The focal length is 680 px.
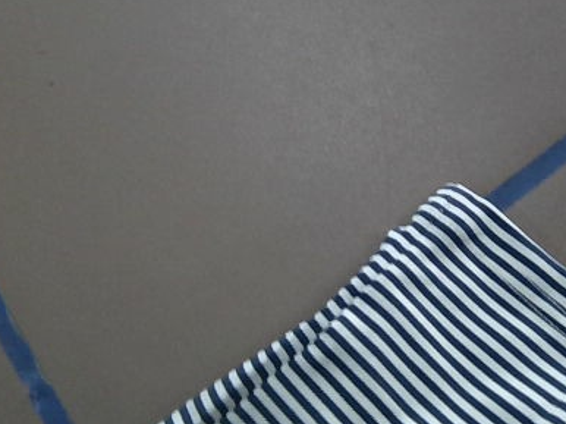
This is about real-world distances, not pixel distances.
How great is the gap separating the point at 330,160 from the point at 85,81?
0.13 metres

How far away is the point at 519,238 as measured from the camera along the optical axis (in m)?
0.26

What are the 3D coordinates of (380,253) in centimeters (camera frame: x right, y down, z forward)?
(3.9, 1.6, 26.7)

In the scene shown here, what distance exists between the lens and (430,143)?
11.42 inches

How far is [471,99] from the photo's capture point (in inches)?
11.56

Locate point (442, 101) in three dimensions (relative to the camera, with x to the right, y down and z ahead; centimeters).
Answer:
(7.0, -4.9, 29.7)

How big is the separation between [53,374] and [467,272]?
6.82 inches

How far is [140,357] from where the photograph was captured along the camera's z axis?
0.923 ft

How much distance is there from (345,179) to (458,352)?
90mm

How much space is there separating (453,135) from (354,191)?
5.0 cm

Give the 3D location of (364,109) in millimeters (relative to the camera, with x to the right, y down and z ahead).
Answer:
(37, -46, 305)

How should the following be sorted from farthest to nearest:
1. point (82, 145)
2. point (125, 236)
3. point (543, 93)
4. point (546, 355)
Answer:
point (82, 145) → point (125, 236) → point (543, 93) → point (546, 355)

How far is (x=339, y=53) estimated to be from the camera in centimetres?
32.0

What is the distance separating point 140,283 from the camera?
0.30 meters

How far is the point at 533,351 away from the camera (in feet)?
0.79

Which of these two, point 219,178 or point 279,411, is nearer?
point 279,411

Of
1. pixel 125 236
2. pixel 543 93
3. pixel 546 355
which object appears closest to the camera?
pixel 546 355

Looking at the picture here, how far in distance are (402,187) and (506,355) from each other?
84 mm

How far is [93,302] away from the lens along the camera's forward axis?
0.975 feet

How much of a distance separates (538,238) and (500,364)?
5.5 centimetres

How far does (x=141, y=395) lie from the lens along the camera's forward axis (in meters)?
0.27

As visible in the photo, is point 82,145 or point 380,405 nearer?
point 380,405

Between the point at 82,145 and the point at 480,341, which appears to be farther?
the point at 82,145
